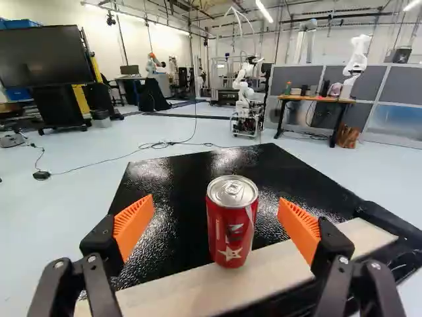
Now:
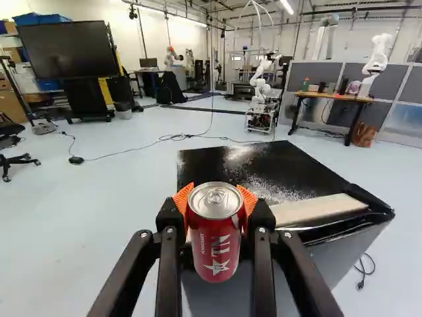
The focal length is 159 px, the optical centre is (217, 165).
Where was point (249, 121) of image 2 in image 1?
[234, 126]
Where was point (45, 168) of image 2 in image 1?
[7, 185]
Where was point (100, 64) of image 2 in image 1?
[74, 71]
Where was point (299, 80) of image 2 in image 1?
[281, 84]
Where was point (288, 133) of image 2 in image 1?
[274, 137]
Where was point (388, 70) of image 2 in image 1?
[367, 71]
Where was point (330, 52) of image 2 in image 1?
[309, 56]
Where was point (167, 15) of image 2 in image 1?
[147, 22]
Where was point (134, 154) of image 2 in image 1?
[109, 166]
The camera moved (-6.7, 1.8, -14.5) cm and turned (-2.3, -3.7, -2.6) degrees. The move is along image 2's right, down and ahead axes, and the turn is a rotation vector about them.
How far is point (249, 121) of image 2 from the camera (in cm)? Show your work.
Match in image 1: (234, 126)
Lens distortion: small
Corrected for the turn = (234, 126) rotated by (2.3, 3.7, 2.6) degrees = (247, 120)
Shift in x = 247 - 249 = -2 px, too small to triangulate
Estimated depth: about 310.9 cm
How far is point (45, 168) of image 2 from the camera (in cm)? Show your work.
Match in image 1: (7, 185)
Lens distortion: too large to triangulate
Estimated depth: about 191.7 cm
